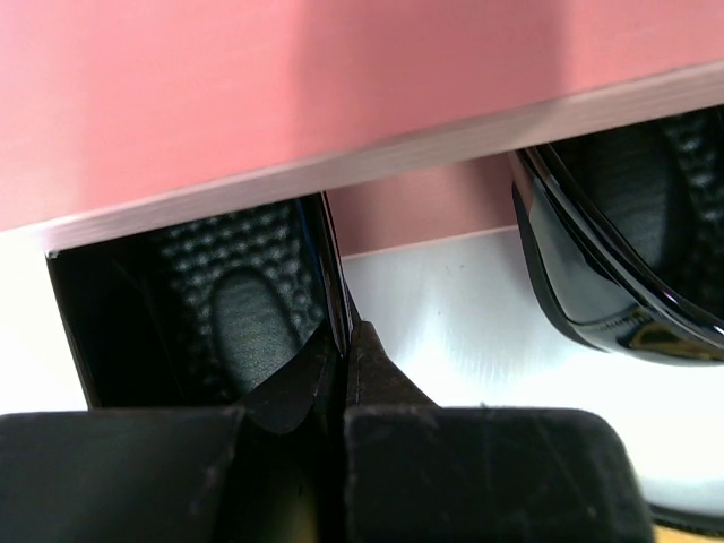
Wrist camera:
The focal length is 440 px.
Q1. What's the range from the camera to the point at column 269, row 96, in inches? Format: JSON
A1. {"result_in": 2.2}

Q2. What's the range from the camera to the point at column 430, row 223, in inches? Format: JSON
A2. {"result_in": 8.8}

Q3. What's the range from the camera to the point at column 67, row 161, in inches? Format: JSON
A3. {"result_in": 2.4}

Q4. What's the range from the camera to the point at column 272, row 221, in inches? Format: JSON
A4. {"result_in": 6.3}

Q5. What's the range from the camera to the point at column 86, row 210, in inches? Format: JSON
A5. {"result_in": 2.4}

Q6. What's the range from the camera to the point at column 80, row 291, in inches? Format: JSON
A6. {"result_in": 5.1}

